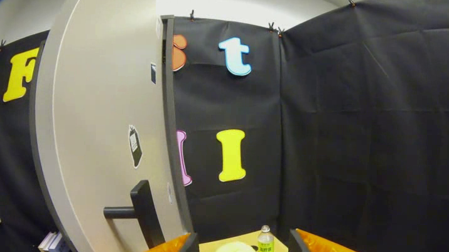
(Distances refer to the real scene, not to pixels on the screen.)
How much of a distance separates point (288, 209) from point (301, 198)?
108 mm

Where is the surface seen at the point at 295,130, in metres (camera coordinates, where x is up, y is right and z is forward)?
(-0.023, 0.374, 1.045)

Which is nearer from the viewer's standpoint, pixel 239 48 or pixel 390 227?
pixel 390 227

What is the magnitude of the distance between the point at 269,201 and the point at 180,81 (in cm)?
86.9

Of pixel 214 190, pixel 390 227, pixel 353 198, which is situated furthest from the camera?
pixel 214 190

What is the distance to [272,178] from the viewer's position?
1068mm

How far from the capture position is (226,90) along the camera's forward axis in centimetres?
102.1

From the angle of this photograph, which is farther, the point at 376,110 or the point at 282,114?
the point at 282,114

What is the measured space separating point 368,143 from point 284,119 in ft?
1.662

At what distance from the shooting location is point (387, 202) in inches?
21.73

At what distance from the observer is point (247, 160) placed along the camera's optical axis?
3.395 feet

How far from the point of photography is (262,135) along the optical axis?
106.1cm

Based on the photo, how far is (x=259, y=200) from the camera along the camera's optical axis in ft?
3.420

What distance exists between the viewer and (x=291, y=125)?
1073 mm

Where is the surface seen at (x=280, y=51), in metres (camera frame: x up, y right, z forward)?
(0.515, 0.322, 1.119)

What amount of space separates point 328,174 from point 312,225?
1.180 ft

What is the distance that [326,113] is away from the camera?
85.8 centimetres

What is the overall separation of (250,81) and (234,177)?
0.580 metres

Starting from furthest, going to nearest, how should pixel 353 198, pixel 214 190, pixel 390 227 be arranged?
1. pixel 214 190
2. pixel 353 198
3. pixel 390 227

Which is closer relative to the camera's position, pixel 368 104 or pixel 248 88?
pixel 368 104

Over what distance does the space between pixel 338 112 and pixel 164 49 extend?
0.741m

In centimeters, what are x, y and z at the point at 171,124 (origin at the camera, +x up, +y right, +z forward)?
(0.5, -10.7, 40.9)

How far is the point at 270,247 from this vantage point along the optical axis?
55.5cm
